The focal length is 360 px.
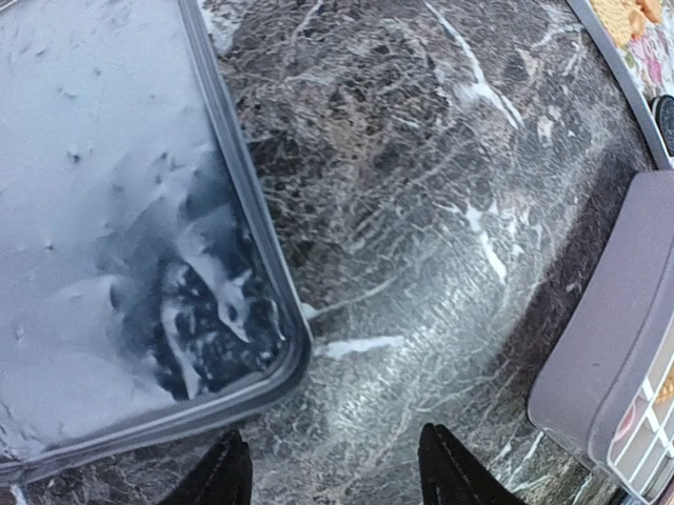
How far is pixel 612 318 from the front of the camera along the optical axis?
5.48 inches

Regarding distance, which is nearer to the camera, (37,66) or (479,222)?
(37,66)

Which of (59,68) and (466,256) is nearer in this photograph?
(59,68)

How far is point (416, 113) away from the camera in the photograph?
13.0 cm

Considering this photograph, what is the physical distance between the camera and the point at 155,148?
0.347ft

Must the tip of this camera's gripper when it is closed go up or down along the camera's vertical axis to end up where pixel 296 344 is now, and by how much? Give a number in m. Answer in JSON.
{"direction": "up", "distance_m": 0.022}

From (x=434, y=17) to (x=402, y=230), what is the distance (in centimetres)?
9.6

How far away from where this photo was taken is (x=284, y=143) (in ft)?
0.391

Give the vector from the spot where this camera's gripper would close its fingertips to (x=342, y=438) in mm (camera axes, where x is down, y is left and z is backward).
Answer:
(20, -4, -41)

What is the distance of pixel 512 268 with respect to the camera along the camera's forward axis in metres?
0.149

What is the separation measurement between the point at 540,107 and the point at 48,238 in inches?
8.57

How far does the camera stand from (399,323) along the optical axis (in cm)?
13.5

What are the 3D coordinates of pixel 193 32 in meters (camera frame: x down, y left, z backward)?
(-0.079, 0.048, -0.105)

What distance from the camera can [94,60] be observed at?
0.096 meters

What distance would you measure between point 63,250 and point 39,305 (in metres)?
0.023

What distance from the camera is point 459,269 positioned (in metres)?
0.141

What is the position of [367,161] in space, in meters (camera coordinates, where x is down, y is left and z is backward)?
(-0.033, -0.014, -0.127)

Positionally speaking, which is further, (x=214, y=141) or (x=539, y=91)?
(x=539, y=91)

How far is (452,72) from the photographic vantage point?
13.4 centimetres

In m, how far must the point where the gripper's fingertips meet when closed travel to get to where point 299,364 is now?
0.039

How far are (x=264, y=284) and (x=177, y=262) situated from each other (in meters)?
0.030

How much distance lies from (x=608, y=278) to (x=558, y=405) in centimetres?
7.4

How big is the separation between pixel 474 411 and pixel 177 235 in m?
0.148

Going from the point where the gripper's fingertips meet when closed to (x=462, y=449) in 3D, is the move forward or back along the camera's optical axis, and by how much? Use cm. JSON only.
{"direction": "back", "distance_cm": 1.7}

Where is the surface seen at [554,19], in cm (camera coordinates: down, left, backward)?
(-13.5, -13.1, -14.9)
